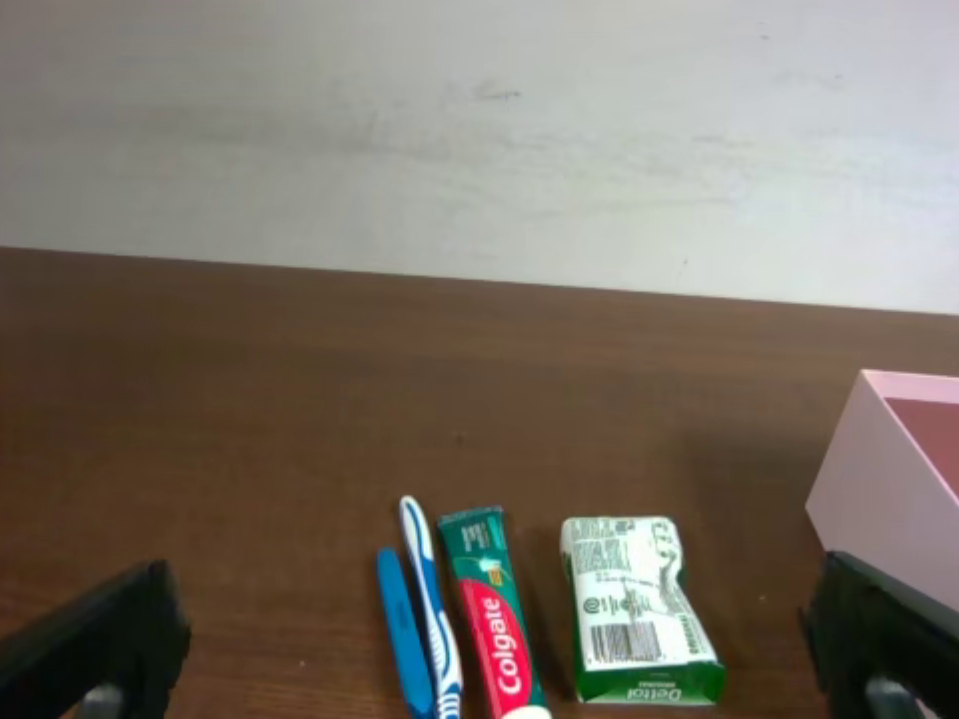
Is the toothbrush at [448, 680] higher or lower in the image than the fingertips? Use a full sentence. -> The toothbrush at [448, 680] is lower in the image.
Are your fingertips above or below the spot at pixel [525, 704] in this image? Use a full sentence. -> In the image, the fingertips are above the spot at pixel [525, 704].
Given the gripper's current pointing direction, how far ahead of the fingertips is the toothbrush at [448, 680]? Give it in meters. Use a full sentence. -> For the fingertips to be even with the toothbrush at [448, 680], the arm must advance 0.100 m.
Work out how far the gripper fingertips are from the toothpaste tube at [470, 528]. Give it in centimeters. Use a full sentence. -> The toothpaste tube at [470, 528] lies roughly 23.9 cm from the fingertips.
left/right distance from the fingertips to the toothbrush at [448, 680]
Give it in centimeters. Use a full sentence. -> The lateral move that lines the hand up with the toothbrush at [448, 680] is 2.0 cm left.
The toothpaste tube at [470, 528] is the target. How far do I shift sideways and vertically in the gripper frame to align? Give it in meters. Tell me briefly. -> Shift 0.016 m left and 0.148 m down.
